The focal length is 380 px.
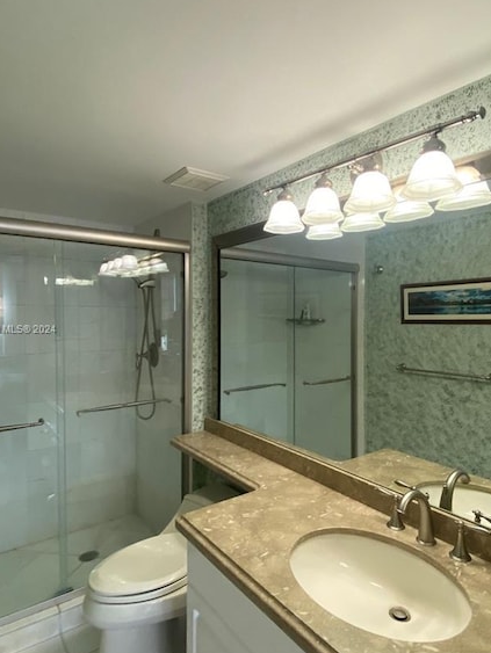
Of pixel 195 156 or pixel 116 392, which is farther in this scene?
pixel 116 392

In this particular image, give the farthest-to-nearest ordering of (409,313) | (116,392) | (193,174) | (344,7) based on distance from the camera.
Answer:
1. (116,392)
2. (193,174)
3. (409,313)
4. (344,7)

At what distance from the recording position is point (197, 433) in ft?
7.77

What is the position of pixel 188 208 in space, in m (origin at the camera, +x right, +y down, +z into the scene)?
(-0.33, -0.73, 2.42)

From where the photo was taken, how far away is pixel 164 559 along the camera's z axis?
1736mm

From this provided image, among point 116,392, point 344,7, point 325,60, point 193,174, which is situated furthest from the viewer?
point 116,392

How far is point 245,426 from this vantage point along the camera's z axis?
215cm

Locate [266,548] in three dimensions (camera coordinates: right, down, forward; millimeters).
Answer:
(66, 631, 1085)

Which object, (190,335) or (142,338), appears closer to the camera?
(190,335)

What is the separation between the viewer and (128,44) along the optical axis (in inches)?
41.1

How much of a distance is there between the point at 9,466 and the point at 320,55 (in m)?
2.82

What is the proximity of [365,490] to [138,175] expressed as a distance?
5.86ft

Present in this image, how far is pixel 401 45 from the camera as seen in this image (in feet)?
3.21

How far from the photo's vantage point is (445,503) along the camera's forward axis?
1.10m

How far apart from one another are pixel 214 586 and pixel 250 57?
1508mm

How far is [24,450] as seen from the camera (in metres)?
2.61

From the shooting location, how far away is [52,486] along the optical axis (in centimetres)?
262

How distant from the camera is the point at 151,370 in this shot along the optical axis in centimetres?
278

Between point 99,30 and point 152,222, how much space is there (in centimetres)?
190

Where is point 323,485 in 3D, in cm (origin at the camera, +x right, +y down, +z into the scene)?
(32, 65, 153)

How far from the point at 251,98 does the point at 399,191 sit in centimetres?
58

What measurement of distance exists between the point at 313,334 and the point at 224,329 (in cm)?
69

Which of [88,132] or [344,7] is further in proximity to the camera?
[88,132]
